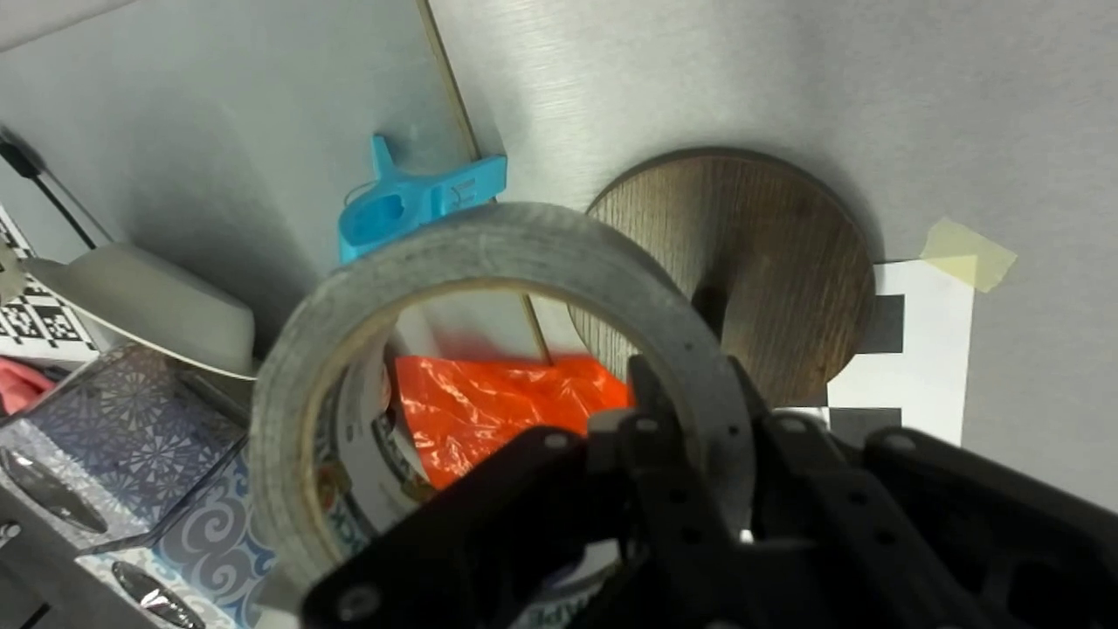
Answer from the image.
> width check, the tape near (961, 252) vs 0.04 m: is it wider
No.
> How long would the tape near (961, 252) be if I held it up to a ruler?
0.044 m.
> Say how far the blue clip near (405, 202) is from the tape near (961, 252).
0.275 m.
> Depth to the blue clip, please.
0.304 m.
